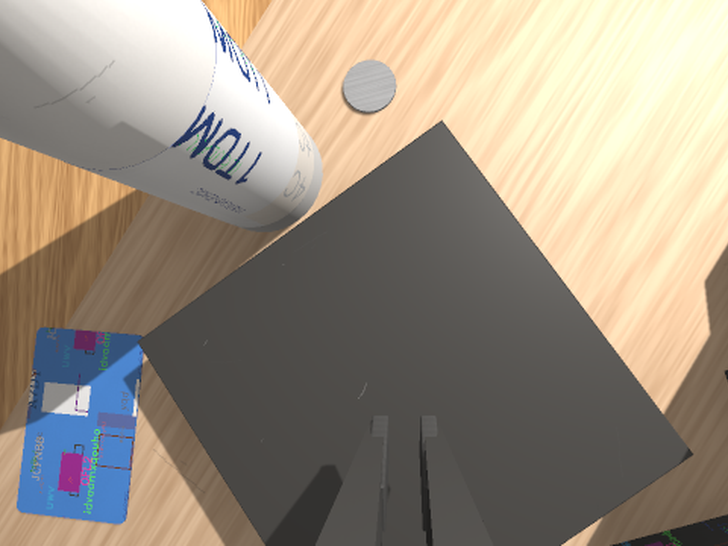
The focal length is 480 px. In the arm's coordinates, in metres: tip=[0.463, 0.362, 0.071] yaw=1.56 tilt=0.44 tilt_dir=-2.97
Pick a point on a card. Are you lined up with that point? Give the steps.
Card: pixel (81, 425)
Where the gripper would land: (410, 414)
Error right in the image ≈ -0.156 m
Error up in the image ≈ -0.014 m
Image right, in the arm's axes = (cos(yaw), sin(yaw)) = (cos(1.56), sin(1.56)) = (0.011, 1.000)
Image up, in the arm's axes = (-sin(yaw), cos(yaw)) = (-1.000, 0.011)
Move = error right × image right + error up × image up = -0.156 × (0.011, 1.000) + (-0.014) × (-1.000, 0.011) = (0.012, -0.156) m
Goal = tip + move = (0.463, 0.362) + (0.012, -0.156) = (0.475, 0.206) m
Length of the move = √(0.012² + (-0.156)²) = 0.156 m
Lined up (within 0.02 m)? 0.156 ≥ 0.02, so no
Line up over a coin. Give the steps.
Coin: pixel (369, 87)
Where the gripper would land: (410, 414)
Error right in the image ≈ -0.021 m
Error up in the image ≈ 0.142 m
Image right, in the arm's axes = (cos(yaw), sin(yaw)) = (cos(1.56), sin(1.56)) = (0.011, 1.000)
Image up, in the arm's axes = (-sin(yaw), cos(yaw)) = (-1.000, 0.011)
Move = error right × image right + error up × image up = -0.021 × (0.011, 1.000) + 0.142 × (-1.000, 0.011) = (-0.142, -0.019) m
Goal = tip + move = (0.463, 0.362) + (-0.142, -0.019) = (0.321, 0.343) m
Length of the move = √((-0.142)² + (-0.019)²) = 0.143 m
Lined up before the move (within 0.02 m)? 0.143 ≥ 0.02, so no
